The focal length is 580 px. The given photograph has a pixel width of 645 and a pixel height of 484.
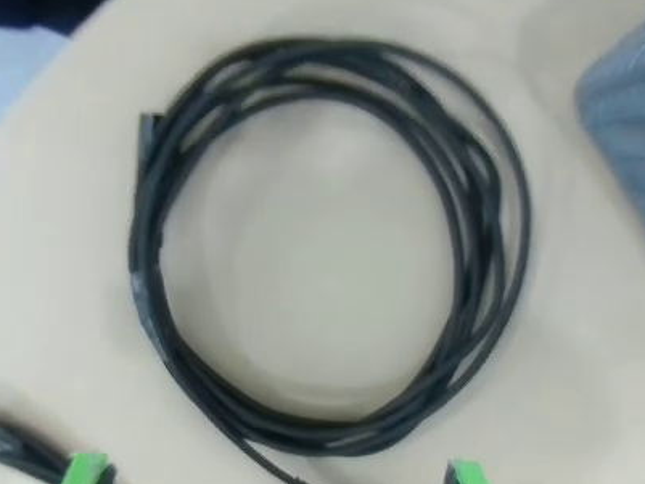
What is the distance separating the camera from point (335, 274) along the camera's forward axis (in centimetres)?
24.0

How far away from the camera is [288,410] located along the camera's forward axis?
0.250 metres

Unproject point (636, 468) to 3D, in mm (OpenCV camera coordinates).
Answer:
(154, 106, 242)

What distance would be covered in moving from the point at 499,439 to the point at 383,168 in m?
0.131

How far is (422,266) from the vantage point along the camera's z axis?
237mm

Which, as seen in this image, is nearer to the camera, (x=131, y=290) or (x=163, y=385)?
(x=131, y=290)

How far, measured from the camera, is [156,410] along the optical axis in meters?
0.255

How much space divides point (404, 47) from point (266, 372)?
0.148m

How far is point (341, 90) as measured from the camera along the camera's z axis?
0.220 meters

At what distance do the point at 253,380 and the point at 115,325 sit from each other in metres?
0.068

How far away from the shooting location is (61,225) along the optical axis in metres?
0.246

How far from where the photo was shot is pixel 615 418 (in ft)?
0.786

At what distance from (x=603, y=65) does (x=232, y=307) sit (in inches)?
7.05

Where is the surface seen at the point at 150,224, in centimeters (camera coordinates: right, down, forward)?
(-6.8, -0.8, 22.7)

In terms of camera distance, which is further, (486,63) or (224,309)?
(224,309)

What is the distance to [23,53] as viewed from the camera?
1.109 meters

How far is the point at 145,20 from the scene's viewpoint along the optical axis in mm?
231

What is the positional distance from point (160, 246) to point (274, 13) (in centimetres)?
10.6

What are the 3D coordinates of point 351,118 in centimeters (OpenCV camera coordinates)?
(1.2, -5.0, 23.1)

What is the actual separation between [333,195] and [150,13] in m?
0.111
